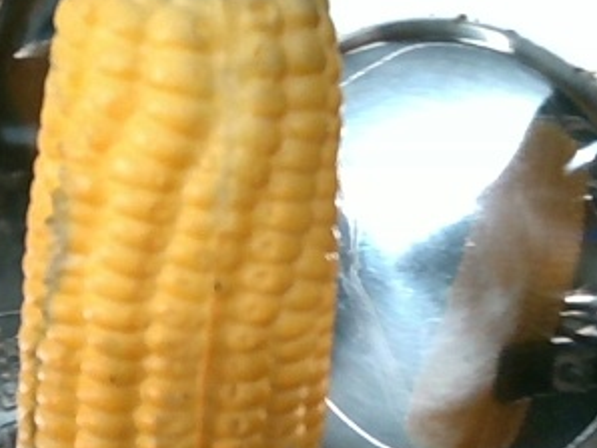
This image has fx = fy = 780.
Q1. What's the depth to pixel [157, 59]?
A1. 10.4 cm.

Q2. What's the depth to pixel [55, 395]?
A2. 11.1 cm.

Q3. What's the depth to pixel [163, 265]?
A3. 10.9 cm.

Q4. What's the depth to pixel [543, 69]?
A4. 21.8 cm.

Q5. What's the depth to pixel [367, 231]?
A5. 24.9 cm.

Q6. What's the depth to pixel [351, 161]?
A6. 24.8 cm.

